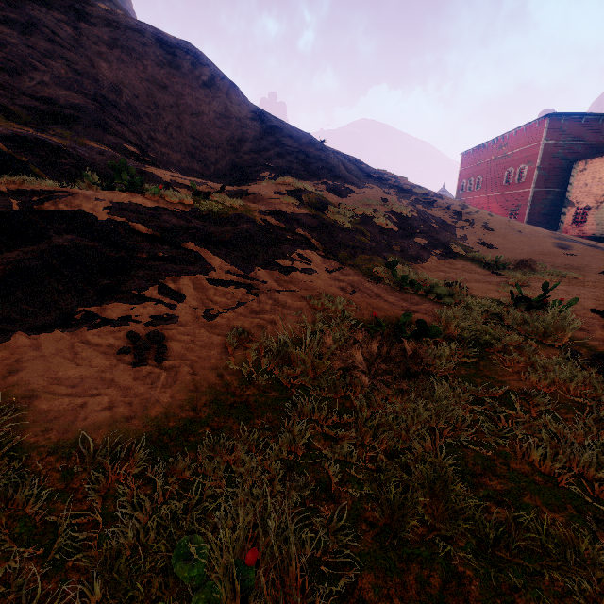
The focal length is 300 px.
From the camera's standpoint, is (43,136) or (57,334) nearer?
(57,334)

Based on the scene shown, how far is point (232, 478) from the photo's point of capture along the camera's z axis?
5.79 ft

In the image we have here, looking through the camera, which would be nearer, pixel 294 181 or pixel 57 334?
pixel 57 334

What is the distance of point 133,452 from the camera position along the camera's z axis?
182 cm

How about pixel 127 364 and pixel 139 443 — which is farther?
pixel 127 364

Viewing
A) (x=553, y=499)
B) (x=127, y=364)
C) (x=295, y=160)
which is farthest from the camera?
(x=295, y=160)

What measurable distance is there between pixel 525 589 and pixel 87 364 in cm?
300

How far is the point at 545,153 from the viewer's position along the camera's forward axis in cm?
2734

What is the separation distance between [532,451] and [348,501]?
132 cm

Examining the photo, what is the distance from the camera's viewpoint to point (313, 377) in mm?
2873

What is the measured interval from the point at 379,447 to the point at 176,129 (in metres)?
14.2

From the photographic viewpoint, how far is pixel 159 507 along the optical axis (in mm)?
1553

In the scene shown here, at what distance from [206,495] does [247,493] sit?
22 centimetres

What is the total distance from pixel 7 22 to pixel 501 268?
16863mm

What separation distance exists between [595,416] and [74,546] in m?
3.52

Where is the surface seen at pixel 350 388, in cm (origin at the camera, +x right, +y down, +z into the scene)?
(43, 77, 268)

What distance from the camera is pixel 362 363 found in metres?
2.83

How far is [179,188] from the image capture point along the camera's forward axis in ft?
24.9

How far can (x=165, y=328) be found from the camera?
10.1 ft

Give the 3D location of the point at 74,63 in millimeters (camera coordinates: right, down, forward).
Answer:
(-7158, -7484, 9484)

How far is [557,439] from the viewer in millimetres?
2229

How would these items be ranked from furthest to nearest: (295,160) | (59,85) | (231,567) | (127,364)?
(295,160)
(59,85)
(127,364)
(231,567)

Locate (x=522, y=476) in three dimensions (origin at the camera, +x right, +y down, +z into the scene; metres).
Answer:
(1.37, 1.08, 1.87)
